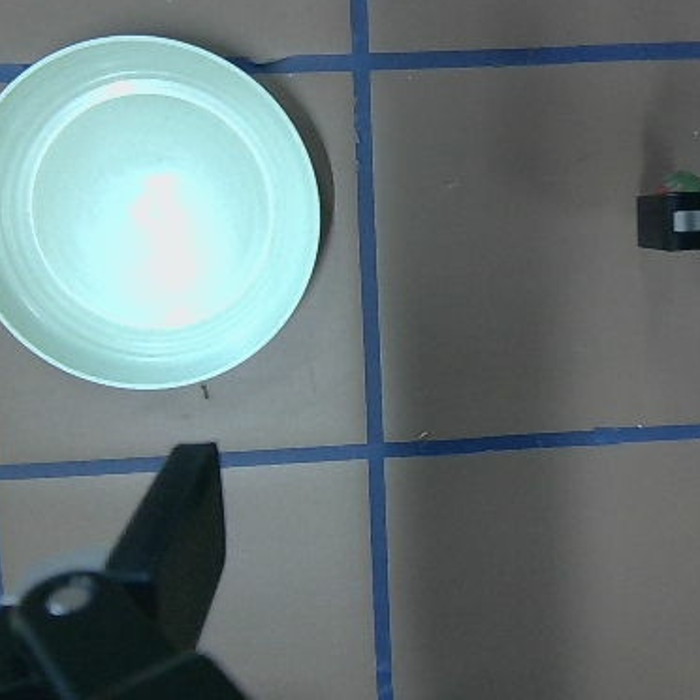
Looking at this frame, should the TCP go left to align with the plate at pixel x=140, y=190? Yes.
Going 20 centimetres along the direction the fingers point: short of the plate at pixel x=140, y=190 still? Yes.
